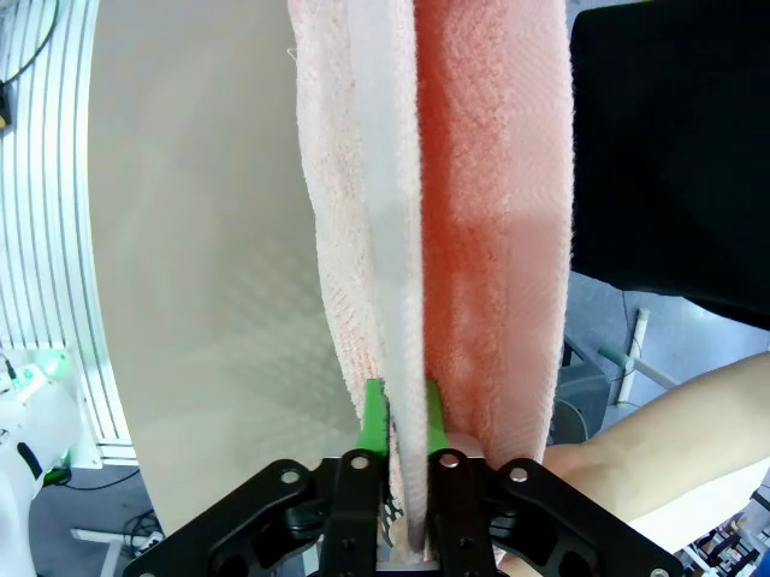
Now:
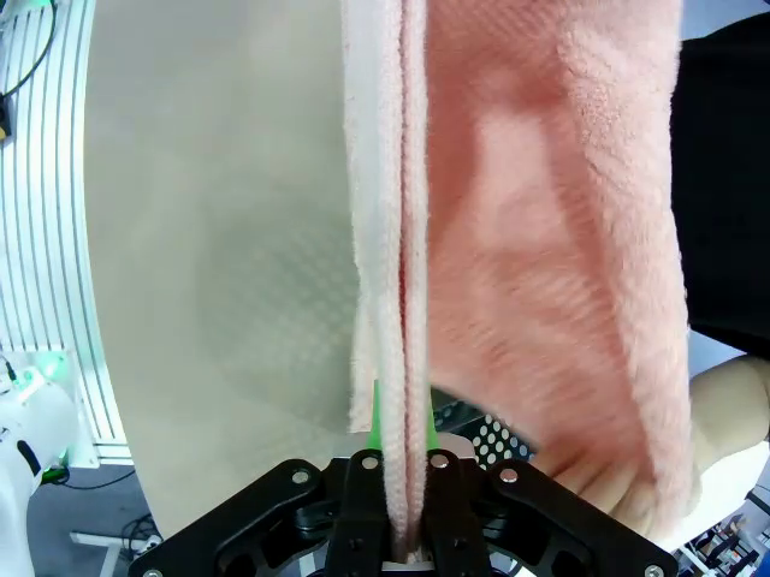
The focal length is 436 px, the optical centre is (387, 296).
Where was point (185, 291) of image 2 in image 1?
[194, 287]
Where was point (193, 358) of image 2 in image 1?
[201, 358]
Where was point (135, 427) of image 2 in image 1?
[140, 428]
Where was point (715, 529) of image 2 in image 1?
[717, 528]
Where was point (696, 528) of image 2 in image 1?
[702, 527]
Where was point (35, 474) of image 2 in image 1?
[36, 477]
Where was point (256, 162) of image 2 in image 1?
[270, 153]
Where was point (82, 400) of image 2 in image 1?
[85, 399]
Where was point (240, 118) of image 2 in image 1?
[253, 106]
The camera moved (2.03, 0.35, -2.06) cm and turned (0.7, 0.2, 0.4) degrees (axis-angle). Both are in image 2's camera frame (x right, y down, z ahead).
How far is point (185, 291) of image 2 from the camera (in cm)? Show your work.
In image 1: (194, 287)
Lens distortion: too large to triangulate
Depth ≈ 49.9 cm
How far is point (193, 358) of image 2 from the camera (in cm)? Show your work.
In image 1: (201, 358)
Lens distortion: too large to triangulate
Depth ≈ 52.2 cm
